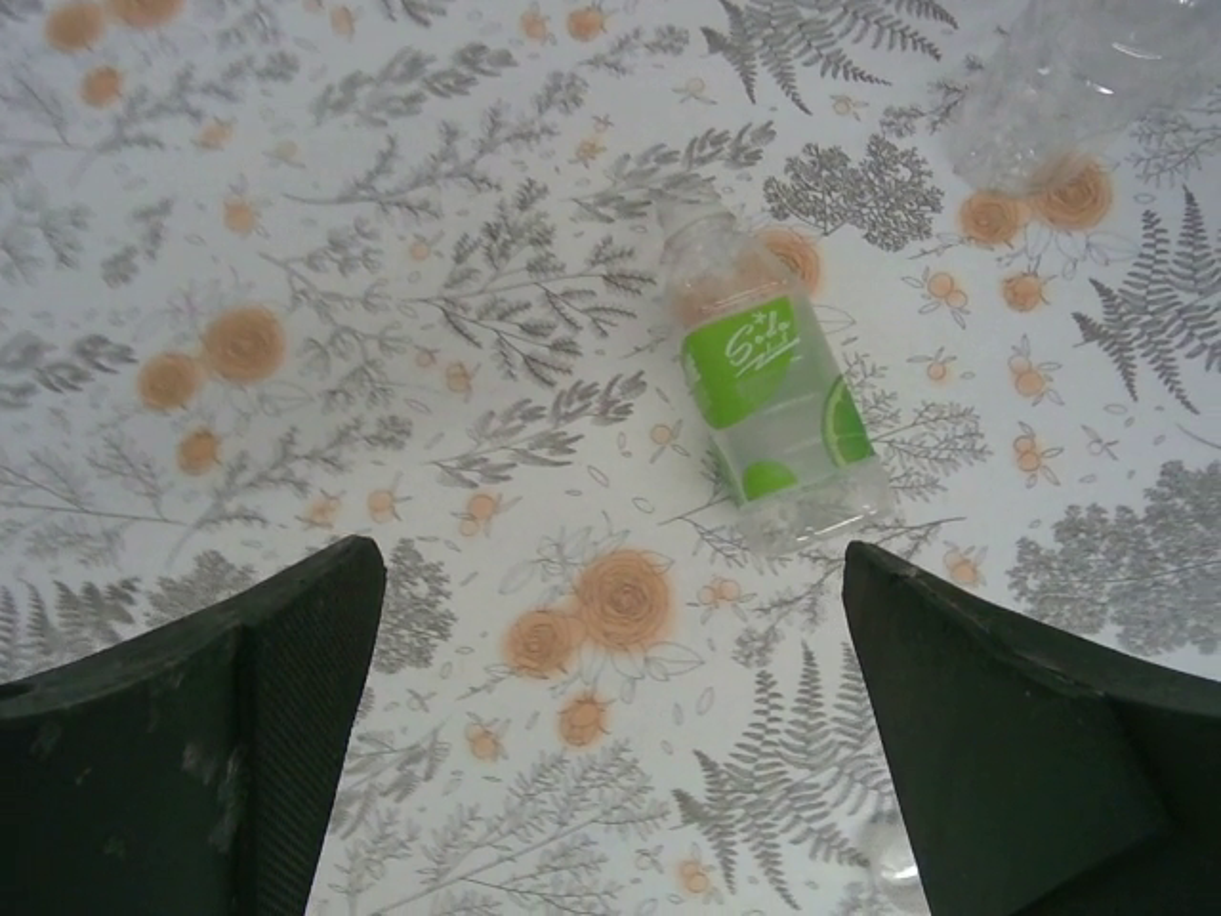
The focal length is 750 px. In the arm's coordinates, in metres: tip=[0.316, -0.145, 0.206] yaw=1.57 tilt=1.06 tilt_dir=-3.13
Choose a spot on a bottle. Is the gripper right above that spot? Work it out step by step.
Bottle: at (804, 472)
Spot straight below the gripper: (621, 581)
Gap right in the image ≈ 0.071 m
Gap up in the image ≈ 0.040 m
Image right, in the arm's axes = (cos(yaw), sin(yaw)) = (cos(1.57), sin(1.57)) = (0.001, 1.000)
Image up, in the arm's axes = (-sin(yaw), cos(yaw)) = (-1.000, 0.001)
Move = gap right × image right + gap up × image up = 0.071 × (0.001, 1.000) + 0.040 × (-1.000, 0.001) = (-0.040, 0.071) m
Goal = tip + move = (0.316, -0.145) + (-0.040, 0.071) = (0.276, -0.074) m
Length of the move = √((-0.040)² + 0.071²) = 0.081 m
Lined up (within 0.02 m)? 0.081 ≥ 0.02, so no
